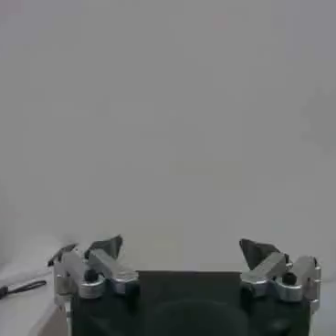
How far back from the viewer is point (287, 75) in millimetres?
567

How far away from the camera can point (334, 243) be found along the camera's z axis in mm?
610

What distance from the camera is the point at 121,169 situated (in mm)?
618

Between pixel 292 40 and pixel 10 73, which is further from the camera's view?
pixel 10 73

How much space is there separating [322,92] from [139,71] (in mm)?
351

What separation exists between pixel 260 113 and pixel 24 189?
1.677 ft

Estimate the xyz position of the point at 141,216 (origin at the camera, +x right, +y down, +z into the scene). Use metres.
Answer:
(-0.056, 0.100, 0.630)

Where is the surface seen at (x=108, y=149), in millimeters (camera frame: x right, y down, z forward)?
(-122, -36, 615)

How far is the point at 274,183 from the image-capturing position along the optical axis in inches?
23.64

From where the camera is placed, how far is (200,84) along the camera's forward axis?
583mm

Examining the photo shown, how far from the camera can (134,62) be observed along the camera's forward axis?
1.924 ft

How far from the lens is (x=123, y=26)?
0.578m

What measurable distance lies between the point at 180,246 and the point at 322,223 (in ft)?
0.960

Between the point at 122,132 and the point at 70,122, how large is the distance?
0.359 feet

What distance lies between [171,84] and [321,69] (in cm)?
28.0

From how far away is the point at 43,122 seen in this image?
0.616m

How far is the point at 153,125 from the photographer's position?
60.1cm

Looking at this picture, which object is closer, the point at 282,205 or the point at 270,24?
the point at 270,24

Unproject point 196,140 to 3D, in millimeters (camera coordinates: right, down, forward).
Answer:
(57, -55, 599)

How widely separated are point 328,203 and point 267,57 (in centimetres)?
31.0

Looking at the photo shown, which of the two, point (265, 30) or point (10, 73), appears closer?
point (265, 30)
